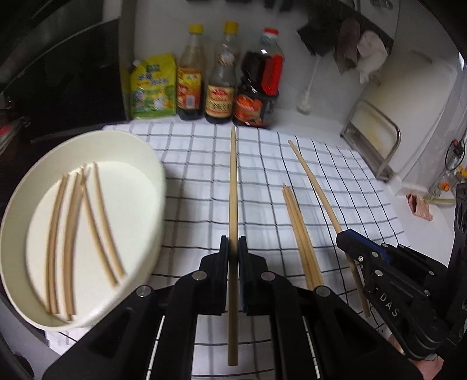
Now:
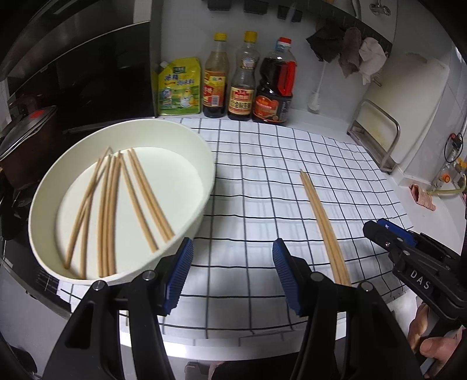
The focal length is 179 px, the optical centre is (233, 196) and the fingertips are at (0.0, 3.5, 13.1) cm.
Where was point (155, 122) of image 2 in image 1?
[113, 135]
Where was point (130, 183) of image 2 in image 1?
[89, 206]
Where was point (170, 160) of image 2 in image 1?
[129, 177]
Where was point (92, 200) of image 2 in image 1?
[56, 223]
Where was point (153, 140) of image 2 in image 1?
[112, 155]
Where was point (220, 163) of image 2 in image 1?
[188, 178]
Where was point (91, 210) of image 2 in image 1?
[55, 236]
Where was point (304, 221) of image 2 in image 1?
[282, 247]
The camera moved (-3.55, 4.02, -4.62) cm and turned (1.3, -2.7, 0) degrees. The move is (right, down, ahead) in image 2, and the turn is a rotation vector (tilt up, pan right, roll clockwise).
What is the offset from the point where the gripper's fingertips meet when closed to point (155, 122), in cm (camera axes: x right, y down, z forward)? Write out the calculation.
In image 1: (113, 135)
Lens distortion: too large to triangulate
Depth ≈ 28.0 cm
Right of the camera ≈ -13.8 cm
Down from the camera ≈ -13.1 cm
Offset = (right, down, depth) - fingertips = (-13.8, -13.1, 28.0) - (0.0, 3.5, 13.1) = (-13.8, -16.6, 14.9) cm
Is that point where the fingertips would close? no
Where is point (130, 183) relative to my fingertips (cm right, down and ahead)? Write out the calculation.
In image 1: (89, 206)
Lens distortion: too large to triangulate
Depth ≈ 24.7 cm
Right of the camera ≈ -16.0 cm
Down from the camera ≈ -2.0 cm
Offset = (right, down, depth) - fingertips = (-16.0, -2.0, 24.7) - (0.0, 3.5, 13.1) = (-16.0, -5.5, 11.6) cm
Is that point where the fingertips would close? no
